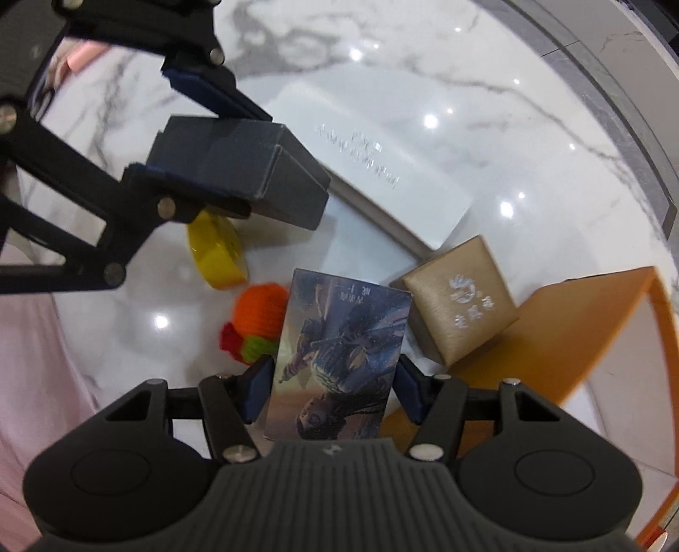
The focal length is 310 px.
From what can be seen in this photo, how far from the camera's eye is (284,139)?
112 millimetres

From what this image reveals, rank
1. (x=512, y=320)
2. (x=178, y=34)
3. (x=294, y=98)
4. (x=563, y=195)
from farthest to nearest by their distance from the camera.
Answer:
1. (x=563, y=195)
2. (x=294, y=98)
3. (x=512, y=320)
4. (x=178, y=34)

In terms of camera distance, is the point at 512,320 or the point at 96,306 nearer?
the point at 512,320

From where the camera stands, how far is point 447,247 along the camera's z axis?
0.216 metres

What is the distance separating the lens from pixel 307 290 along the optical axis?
0.407 ft

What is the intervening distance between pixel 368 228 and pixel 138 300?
18.2 cm

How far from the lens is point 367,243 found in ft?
0.709

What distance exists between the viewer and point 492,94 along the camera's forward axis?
22.8 cm

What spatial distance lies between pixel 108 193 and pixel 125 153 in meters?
0.216

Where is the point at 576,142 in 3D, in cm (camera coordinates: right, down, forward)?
(24.4, -14.4, 22.5)

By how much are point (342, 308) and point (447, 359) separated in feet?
0.266

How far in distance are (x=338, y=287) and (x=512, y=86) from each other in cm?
28.1

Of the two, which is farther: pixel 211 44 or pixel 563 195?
pixel 563 195

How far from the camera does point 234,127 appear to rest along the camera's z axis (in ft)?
0.369

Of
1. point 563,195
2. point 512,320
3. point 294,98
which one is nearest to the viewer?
point 512,320

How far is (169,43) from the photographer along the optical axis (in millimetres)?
71

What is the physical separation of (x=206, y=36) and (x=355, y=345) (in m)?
0.130

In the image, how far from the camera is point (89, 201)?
0.067 meters

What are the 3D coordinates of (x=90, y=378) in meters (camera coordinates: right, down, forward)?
(-0.212, 0.081, 0.209)

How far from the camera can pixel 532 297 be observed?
208 mm

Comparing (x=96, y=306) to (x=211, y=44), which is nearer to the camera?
(x=211, y=44)

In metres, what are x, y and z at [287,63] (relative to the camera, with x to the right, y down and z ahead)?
(-0.041, -0.197, 0.230)

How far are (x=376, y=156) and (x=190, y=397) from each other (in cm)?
17.5
